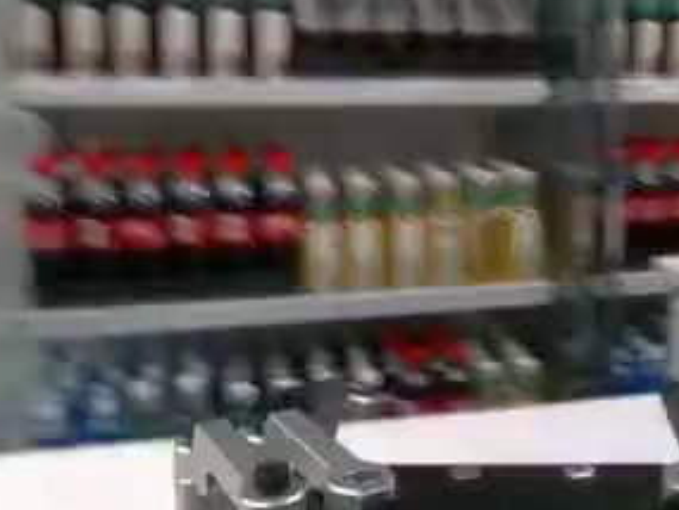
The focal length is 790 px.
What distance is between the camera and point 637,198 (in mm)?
1412

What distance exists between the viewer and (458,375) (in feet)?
4.571

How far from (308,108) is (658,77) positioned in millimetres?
698

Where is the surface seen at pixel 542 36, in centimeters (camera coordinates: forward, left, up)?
(136.7, -36.6, 39.5)

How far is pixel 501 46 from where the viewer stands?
1.384 meters

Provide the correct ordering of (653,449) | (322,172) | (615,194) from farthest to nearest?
(322,172) → (615,194) → (653,449)

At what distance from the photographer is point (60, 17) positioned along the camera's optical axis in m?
1.284

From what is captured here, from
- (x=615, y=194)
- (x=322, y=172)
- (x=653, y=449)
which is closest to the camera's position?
(x=653, y=449)

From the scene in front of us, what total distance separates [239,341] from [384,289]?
13.91 inches

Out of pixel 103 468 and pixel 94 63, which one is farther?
pixel 94 63

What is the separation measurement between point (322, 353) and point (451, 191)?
400 mm

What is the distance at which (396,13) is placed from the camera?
1.338 m

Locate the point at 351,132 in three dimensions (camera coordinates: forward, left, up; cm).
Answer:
(164.3, -2.9, 25.6)

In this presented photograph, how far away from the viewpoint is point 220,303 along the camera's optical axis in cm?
130.6

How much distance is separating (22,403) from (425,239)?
725 millimetres

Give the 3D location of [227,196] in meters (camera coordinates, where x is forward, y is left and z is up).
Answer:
(1.335, 0.179, 0.098)

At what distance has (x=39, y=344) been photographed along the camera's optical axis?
1.604 metres

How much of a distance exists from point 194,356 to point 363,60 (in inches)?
24.16

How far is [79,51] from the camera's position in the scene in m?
1.289

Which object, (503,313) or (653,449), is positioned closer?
(653,449)

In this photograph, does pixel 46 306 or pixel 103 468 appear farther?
pixel 46 306

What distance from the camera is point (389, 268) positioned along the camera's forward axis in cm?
137.9

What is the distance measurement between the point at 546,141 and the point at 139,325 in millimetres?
753
